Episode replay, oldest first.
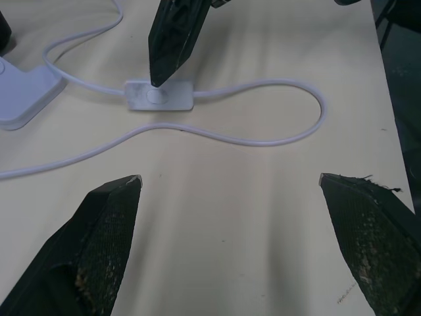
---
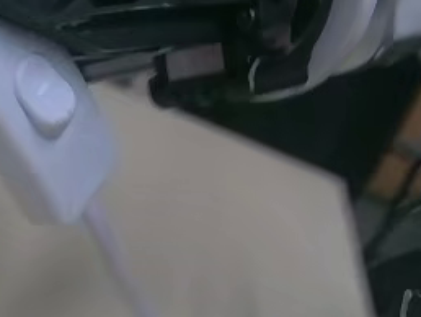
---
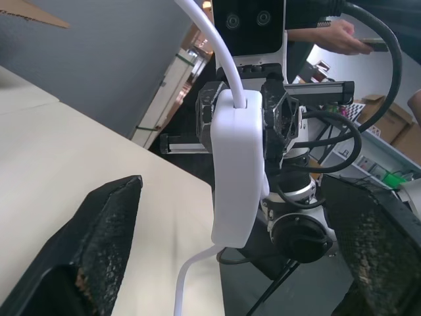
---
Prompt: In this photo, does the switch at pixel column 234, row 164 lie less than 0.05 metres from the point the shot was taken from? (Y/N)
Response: N

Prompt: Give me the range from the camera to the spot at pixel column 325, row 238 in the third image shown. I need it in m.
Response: 0.307 metres

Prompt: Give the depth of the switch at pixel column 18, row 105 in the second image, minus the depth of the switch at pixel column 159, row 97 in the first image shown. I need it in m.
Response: -0.104 metres

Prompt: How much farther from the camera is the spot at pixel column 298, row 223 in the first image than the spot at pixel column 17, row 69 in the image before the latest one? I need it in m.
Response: 0.051 metres

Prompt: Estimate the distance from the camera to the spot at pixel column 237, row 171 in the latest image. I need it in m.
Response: 0.076 metres

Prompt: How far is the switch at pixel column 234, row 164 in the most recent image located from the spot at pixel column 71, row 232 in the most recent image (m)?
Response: 0.045 metres

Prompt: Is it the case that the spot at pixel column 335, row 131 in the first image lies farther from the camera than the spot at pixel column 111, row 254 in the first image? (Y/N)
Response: Y

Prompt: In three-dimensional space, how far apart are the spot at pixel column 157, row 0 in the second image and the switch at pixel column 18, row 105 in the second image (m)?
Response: 0.041 metres

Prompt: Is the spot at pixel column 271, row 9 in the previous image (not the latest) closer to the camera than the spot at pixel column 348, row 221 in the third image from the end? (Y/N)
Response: N

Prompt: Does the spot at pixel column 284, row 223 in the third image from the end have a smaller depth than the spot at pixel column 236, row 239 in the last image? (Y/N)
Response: N

